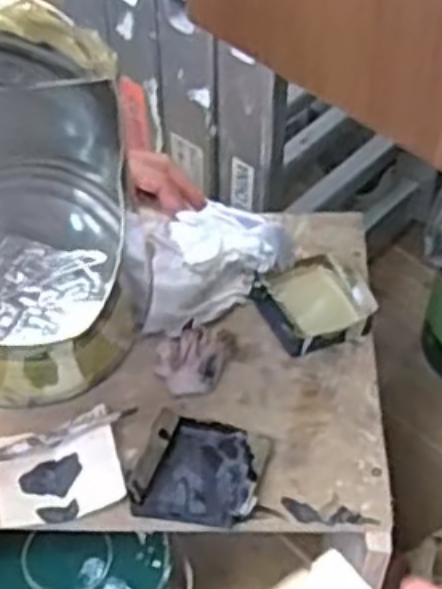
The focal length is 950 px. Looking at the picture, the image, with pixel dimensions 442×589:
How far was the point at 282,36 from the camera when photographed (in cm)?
53.2

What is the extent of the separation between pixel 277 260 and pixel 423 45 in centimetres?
33.8

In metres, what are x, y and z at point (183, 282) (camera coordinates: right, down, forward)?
(-0.030, -0.009, 0.753)

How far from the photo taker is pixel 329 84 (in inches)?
20.46

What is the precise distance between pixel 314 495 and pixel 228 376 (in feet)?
0.389

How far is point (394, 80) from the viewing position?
48.6cm

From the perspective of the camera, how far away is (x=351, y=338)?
0.749 metres

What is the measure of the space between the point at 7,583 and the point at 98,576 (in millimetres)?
73

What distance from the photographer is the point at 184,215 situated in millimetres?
784

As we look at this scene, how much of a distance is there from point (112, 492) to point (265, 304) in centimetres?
19.5

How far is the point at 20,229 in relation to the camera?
622mm

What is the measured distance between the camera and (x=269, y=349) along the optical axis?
2.448 ft

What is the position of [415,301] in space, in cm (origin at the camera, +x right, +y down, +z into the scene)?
(24.6, 1.0, 121.3)

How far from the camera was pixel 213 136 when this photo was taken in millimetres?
854

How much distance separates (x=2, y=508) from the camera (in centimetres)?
65.1

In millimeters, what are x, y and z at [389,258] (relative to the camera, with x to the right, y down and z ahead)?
(214, -45, 1218)

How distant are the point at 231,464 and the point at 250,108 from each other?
31.2 cm
